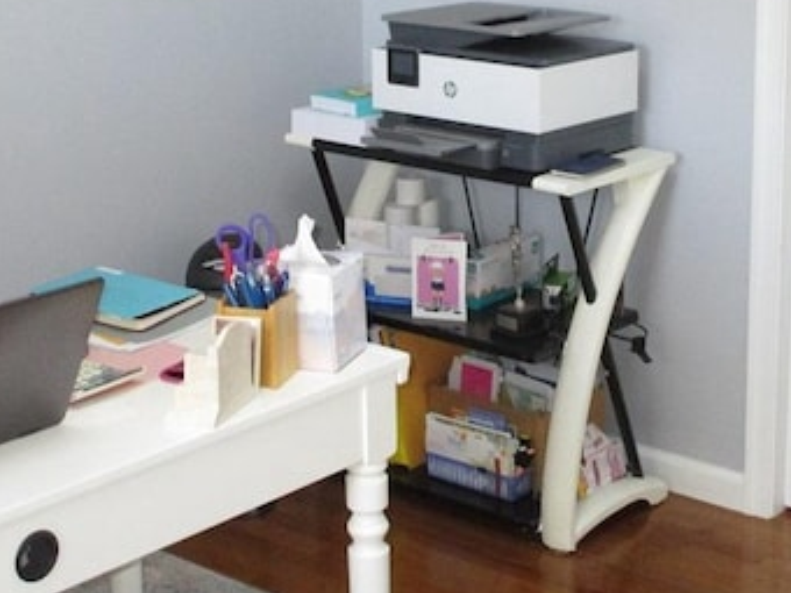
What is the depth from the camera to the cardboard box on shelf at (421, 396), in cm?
402.3
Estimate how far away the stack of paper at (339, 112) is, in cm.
388.9
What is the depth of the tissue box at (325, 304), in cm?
256.2
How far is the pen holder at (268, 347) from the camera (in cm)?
250.2
